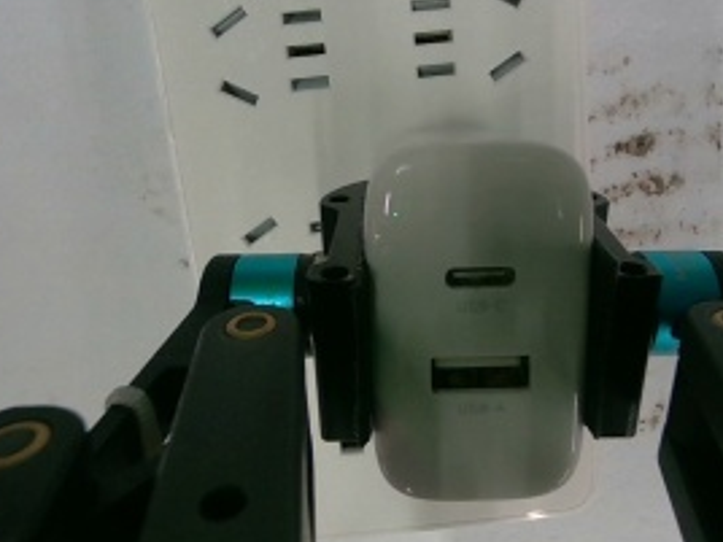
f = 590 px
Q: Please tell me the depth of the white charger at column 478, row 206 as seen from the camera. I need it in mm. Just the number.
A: 85
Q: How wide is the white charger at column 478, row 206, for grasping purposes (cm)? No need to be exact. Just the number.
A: 3
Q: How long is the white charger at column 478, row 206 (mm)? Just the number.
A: 54
